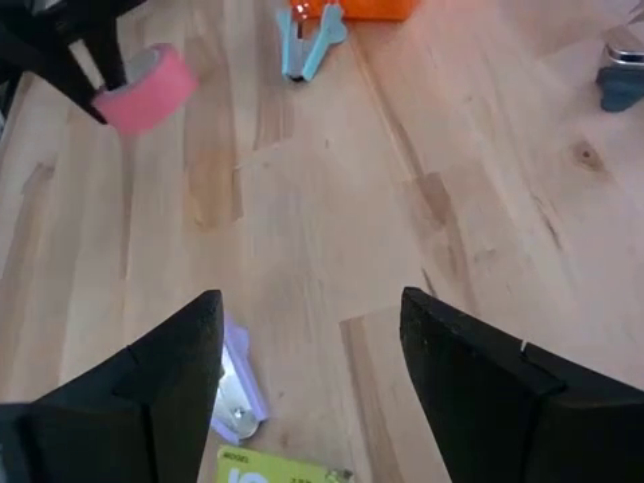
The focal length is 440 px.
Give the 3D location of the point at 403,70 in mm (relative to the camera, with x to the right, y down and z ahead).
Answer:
(48, -104, 271)

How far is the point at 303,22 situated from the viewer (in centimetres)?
30.8

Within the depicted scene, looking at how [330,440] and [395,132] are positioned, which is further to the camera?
[395,132]

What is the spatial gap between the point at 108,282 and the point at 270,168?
0.425ft

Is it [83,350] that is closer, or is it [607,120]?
[607,120]

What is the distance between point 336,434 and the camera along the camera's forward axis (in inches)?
7.33

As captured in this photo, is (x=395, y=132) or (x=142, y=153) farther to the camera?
(x=142, y=153)

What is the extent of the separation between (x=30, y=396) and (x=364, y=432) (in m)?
0.209

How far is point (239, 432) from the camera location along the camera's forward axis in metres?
0.189

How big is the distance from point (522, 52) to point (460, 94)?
0.039 metres

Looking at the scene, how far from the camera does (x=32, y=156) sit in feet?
1.264

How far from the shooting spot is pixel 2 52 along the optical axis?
220 mm

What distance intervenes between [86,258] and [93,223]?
30 mm

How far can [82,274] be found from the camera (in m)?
0.286

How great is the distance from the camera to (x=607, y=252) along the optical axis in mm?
186

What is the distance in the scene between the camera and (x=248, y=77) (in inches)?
12.76

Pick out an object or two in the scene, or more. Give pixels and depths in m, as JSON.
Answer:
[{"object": "teal stapler remover", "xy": [309, 46], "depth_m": 0.293}]

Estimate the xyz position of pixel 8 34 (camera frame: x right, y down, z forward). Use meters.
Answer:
(-0.165, -0.109, 0.212)
